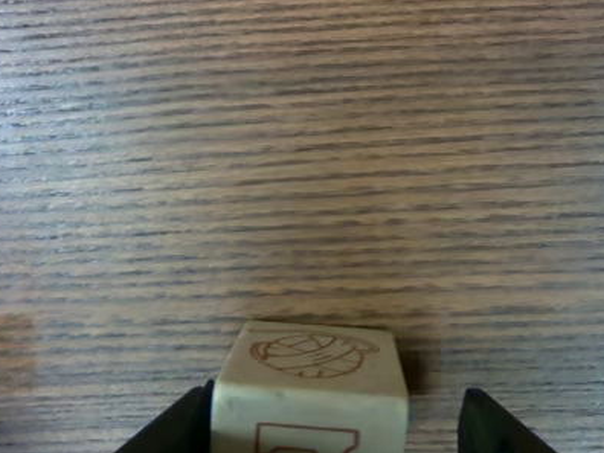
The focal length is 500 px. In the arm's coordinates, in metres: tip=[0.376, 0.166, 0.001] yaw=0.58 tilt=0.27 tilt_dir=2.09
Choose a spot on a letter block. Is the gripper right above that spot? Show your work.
Letter block: at (310, 391)
Going straight down, the gripper lands at: (337, 412)
Offset right in the image ~ -0.005 m
Offset up in the image ~ 0.011 m
Image right, in the arm's axes = (cos(yaw), sin(yaw)) = (cos(0.58), sin(0.58)) = (0.836, 0.548)
Image up, in the arm's axes = (-sin(yaw), cos(yaw)) = (-0.548, 0.836)
Move = offset right * image right + offset up * image up = -0.005 * (0.836, 0.548) + 0.011 * (-0.548, 0.836) = (-0.010, 0.006) m
Goal = tip + move = (0.376, 0.166) + (-0.010, 0.006) = (0.366, 0.172) m
Distance to move = sqrt((-0.010)**2 + 0.006**2) = 0.012 m
Lined up (within 0.02 m)? 0.012 < 0.02, so yes
